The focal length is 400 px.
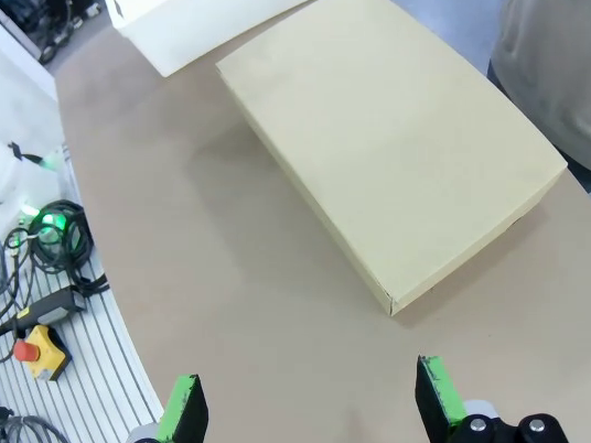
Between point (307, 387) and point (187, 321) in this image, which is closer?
point (307, 387)

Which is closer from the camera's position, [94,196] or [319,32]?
[319,32]

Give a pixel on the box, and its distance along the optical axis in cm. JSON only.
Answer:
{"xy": [389, 133], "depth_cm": 36.9}

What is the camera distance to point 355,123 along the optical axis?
38.0 centimetres

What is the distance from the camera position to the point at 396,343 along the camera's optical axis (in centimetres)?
41.6

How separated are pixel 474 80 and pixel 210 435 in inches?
19.58

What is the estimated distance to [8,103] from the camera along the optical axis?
1.488m

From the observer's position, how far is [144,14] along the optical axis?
1.640 ft

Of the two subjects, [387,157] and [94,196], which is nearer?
[387,157]

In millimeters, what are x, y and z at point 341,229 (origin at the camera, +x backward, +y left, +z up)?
(-350, -40, -7)

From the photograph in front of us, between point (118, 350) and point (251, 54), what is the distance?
1.766 feet

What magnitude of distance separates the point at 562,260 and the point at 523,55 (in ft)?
1.086

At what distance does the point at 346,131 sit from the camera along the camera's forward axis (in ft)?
1.246

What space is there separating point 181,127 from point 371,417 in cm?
48.1

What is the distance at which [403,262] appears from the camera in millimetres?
327

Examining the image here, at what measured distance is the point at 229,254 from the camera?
1.631 feet

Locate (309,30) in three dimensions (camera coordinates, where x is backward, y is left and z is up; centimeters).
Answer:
(-43.2, -1.4, 22.4)

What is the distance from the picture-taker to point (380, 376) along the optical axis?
1.336ft
